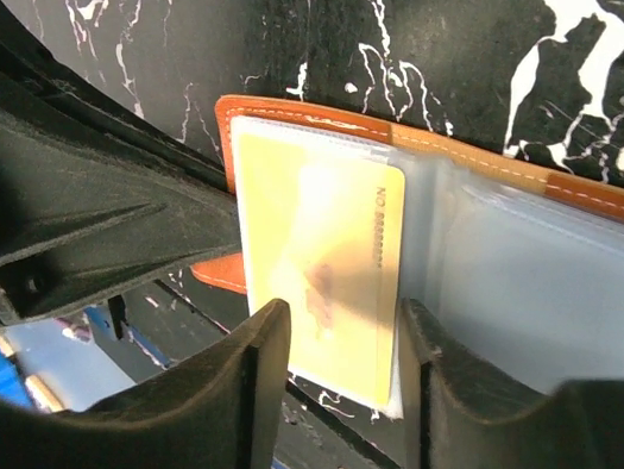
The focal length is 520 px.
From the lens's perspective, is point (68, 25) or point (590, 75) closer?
point (590, 75)

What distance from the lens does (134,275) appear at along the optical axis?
17.0cm

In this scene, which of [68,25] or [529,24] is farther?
[68,25]

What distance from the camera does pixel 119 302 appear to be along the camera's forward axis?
1.144 feet

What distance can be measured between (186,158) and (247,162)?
26 mm

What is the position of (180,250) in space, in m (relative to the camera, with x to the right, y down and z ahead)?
(-0.042, 0.005, 0.172)

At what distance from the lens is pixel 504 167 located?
0.12m

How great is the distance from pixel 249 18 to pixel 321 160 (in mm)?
53

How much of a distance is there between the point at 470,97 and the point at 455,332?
60 millimetres

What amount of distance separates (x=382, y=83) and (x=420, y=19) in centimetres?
2.0

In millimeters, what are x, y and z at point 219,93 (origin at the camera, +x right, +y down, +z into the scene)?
(-31, -48, 183)

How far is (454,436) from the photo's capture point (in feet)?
0.19

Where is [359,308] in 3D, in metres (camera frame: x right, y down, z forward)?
(0.015, 0.022, 0.153)

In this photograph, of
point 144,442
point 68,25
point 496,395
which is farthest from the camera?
point 68,25

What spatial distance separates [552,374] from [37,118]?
0.464 feet

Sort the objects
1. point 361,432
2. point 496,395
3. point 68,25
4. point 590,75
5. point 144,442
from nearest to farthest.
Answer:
point 144,442, point 496,395, point 590,75, point 361,432, point 68,25

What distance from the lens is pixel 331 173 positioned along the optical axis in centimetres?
13.8

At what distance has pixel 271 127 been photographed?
145 mm

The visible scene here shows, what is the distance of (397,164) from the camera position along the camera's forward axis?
0.13 meters

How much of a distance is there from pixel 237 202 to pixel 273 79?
39 millimetres

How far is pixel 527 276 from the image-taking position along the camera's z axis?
0.366 feet

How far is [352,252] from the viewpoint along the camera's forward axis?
0.14 meters
